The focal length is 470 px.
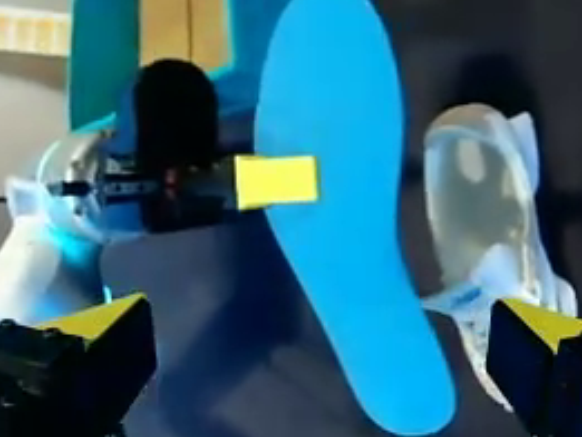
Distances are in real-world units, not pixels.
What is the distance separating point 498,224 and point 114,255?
0.696 meters

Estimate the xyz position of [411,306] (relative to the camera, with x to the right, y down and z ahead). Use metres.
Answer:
(0.058, 0.044, 0.223)

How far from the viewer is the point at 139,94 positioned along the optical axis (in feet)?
0.912

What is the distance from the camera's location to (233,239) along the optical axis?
2.110 ft

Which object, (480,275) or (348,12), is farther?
(480,275)

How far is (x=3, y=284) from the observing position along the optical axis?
1.117ft

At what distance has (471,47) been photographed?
1.368 ft

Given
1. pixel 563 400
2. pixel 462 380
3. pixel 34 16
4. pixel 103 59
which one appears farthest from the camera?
pixel 34 16

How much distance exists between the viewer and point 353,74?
0.702ft

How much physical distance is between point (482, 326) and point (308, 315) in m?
0.265

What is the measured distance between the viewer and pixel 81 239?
15.22 inches

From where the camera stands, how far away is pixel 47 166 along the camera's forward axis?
36.0cm

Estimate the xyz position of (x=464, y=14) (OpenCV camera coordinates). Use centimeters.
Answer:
(17.5, -20.1, 41.6)

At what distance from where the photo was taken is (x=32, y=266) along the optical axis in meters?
0.354

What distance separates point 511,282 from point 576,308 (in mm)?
140

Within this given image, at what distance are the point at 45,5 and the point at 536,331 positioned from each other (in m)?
2.472

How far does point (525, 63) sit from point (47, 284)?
471 mm

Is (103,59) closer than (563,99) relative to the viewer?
No

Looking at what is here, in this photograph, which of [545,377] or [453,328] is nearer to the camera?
[545,377]

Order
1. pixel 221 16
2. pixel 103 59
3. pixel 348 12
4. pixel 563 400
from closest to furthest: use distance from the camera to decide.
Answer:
pixel 563 400 → pixel 348 12 → pixel 221 16 → pixel 103 59

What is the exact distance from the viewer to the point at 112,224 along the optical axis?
12.61 inches

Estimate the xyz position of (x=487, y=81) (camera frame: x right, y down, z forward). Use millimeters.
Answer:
(190, -128, 412)

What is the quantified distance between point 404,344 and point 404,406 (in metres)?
0.048
